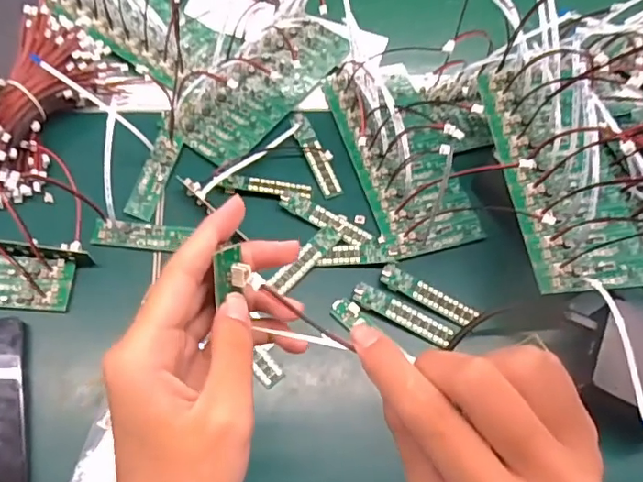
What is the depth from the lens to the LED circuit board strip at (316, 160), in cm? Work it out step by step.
Edges: (295, 112), (337, 196)
Actual size across the line of sight ≈ 8.3 cm
Apparent size = √((337 - 295)² + (196 - 112)²) = 94 px
Focal length ≈ 530 px
Depth = focal length · actual size / apparent size = 530 · 8.3 / 94 = 46.8 cm
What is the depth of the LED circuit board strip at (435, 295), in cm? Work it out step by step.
Edges: (381, 271), (471, 320)
Actual size across the line of sight ≈ 8.2 cm
Apparent size = √((471 - 381)² + (320 - 271)²) = 102 px
Depth = focal length · actual size / apparent size = 530 · 8.2 / 102 = 42.6 cm
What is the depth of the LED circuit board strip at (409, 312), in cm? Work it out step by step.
Edges: (354, 289), (451, 340)
Actual size across the line of sight ≈ 8.6 cm
Apparent size = √((451 - 354)² + (340 - 289)²) = 110 px
Depth = focal length · actual size / apparent size = 530 · 8.6 / 110 = 41.4 cm
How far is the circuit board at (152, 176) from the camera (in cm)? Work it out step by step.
Edges: (170, 140), (136, 218)
Actual size across the line of sight ≈ 7.4 cm
Apparent size = √((170 - 136)² + (218 - 140)²) = 85 px
Depth = focal length · actual size / apparent size = 530 · 7.4 / 85 = 46.1 cm
